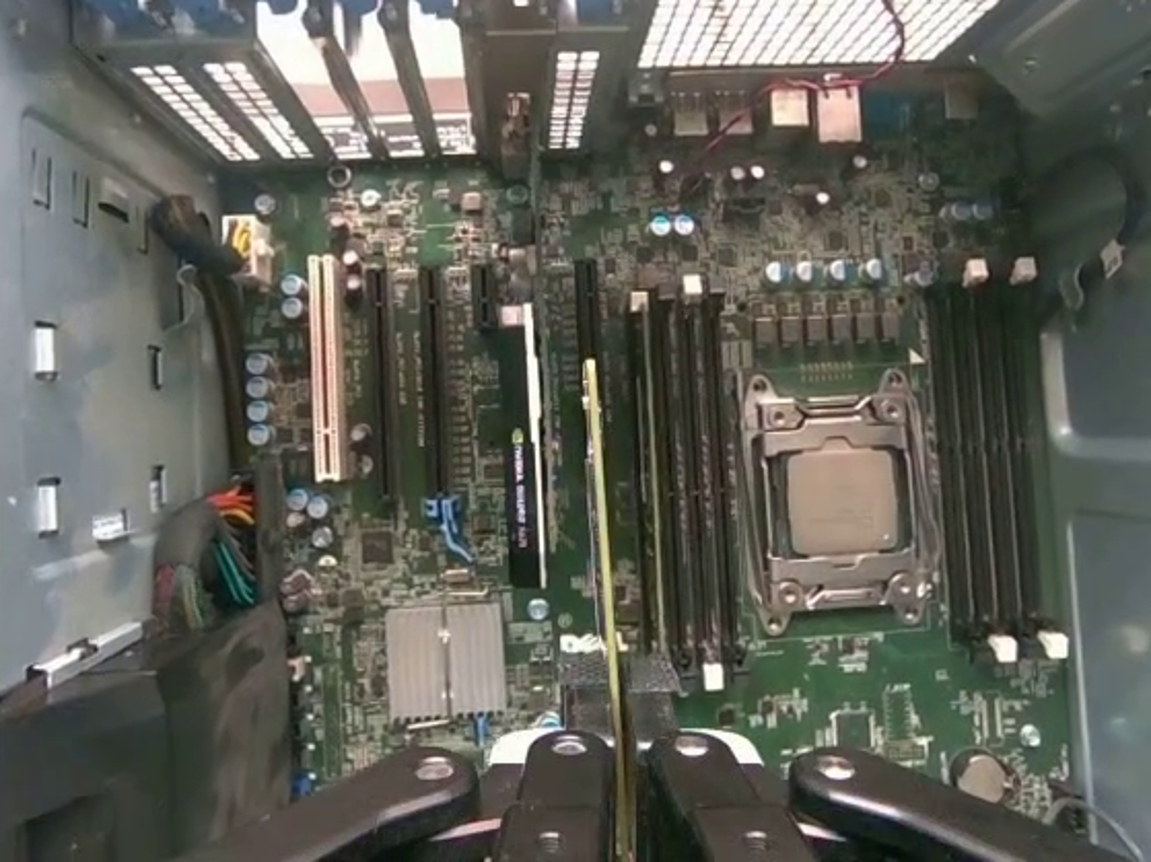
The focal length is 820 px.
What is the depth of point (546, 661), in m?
0.318
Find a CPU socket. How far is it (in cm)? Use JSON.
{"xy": [839, 486], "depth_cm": 32.1}
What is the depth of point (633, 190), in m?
0.331
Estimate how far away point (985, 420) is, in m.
0.332
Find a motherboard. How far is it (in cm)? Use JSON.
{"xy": [674, 414], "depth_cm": 32.3}
